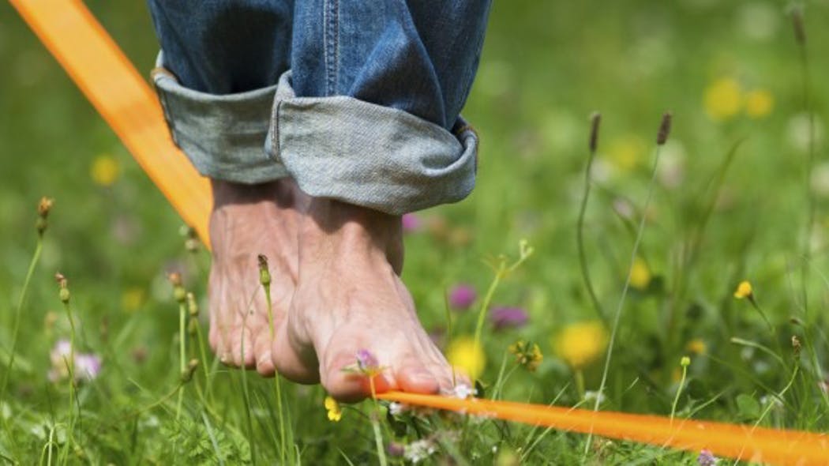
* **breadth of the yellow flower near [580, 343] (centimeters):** 4.0
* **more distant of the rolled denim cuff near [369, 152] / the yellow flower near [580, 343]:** yellow flower
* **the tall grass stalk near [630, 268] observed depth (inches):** 71.2
